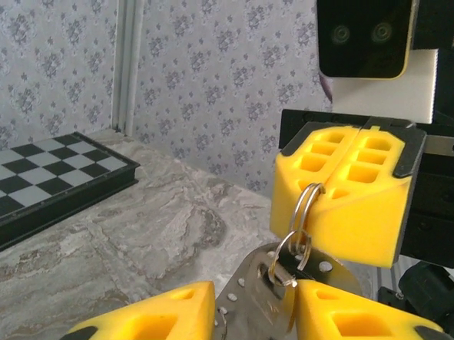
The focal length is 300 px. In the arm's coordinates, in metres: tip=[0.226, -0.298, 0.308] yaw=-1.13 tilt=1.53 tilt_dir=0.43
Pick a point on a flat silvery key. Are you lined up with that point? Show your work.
Flat silvery key: pixel (253, 301)
Where the gripper would land if it went straight down: (239, 336)
Error right in the picture ≈ 0.002 m
Error up in the picture ≈ 0.007 m
Picture right, in the arm's axes = (cos(yaw), sin(yaw)) = (cos(-1.13), sin(-1.13)) = (0.427, -0.904)
Picture up, in the arm's axes = (-sin(yaw), cos(yaw)) = (0.904, 0.427)
Move = error right · picture right + error up · picture up = 0.002 · (0.427, -0.904) + 0.007 · (0.904, 0.427) = (0.007, 0.001) m
Goal = tip + move = (0.226, -0.298) + (0.007, 0.001) = (0.233, -0.297) m
Length of the move = √(0.007² + 0.001²) = 0.007 m
Lined up (within 0.02 m)? 0.007 < 0.02, so yes
